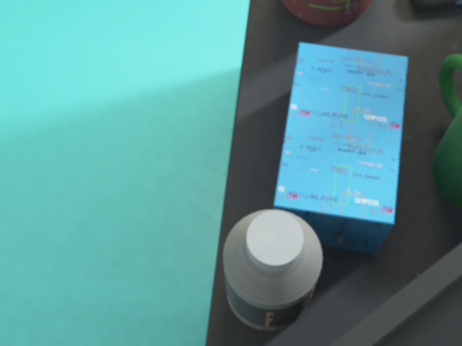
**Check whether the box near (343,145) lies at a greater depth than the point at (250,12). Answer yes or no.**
no

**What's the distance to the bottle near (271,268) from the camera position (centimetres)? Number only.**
37

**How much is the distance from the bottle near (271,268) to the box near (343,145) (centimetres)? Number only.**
11

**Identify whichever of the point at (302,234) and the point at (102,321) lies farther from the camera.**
point at (102,321)

